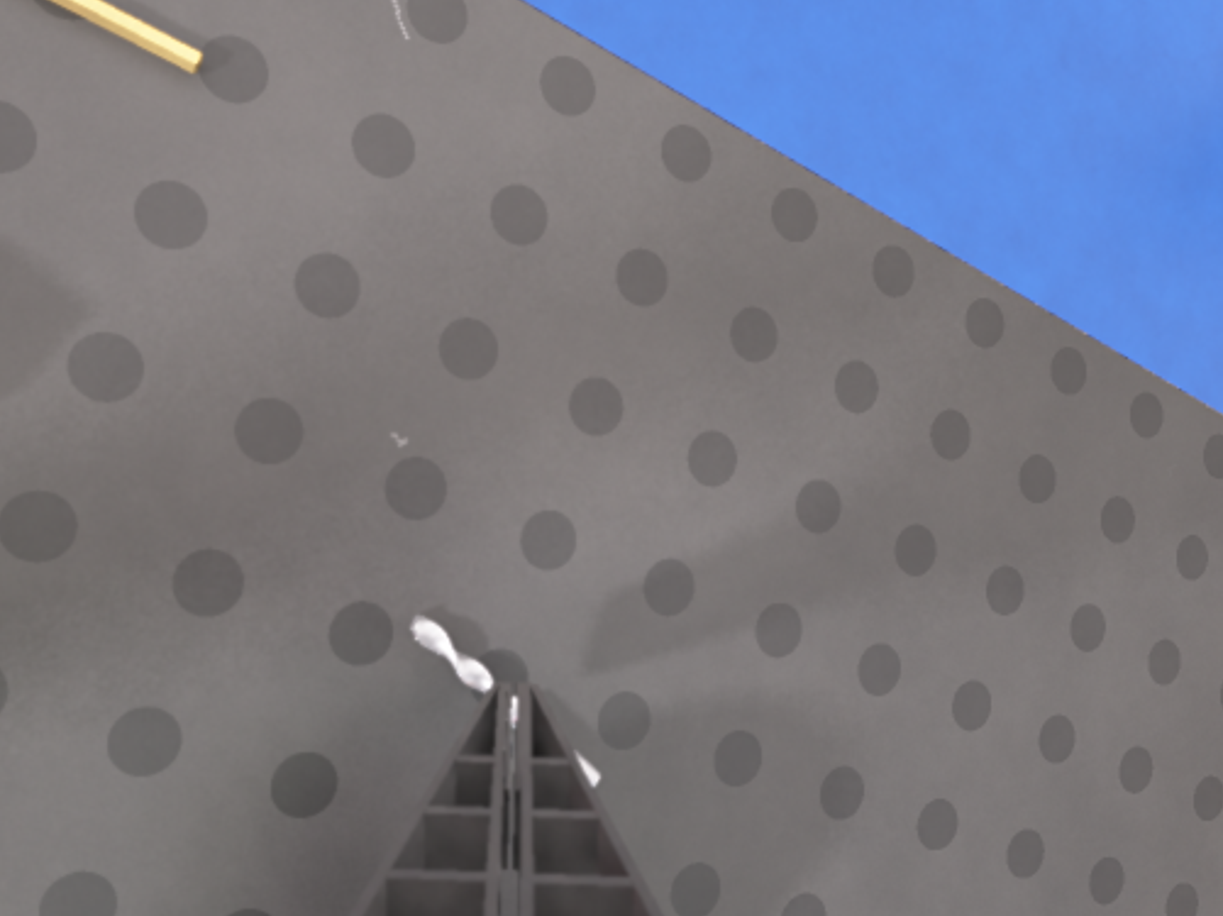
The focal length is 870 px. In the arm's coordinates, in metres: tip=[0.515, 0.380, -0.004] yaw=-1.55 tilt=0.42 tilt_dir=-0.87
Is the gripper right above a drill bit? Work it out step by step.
Drill bit: pixel (472, 670)
Going straight down, the gripper lands at: (485, 695)
Gap right in the picture ~ -0.005 m
Gap up in the picture ~ 0.006 m
Picture right, in the arm's axes = (cos(yaw), sin(yaw)) = (cos(-1.55), sin(-1.55)) = (0.021, -1.000)
Picture up, in the arm's axes = (-sin(yaw), cos(yaw)) = (1.000, 0.021)
Move = gap right * picture right + gap up * picture up = -0.005 * (0.021, -1.000) + 0.006 * (1.000, 0.021) = (0.006, 0.005) m
Goal = tip + move = (0.515, 0.380) + (0.006, 0.005) = (0.521, 0.385) m
Length of the move = sqrt(0.006**2 + 0.005**2) = 0.008 m
Lined up (within 0.02 m)? 0.008 < 0.02, so yes
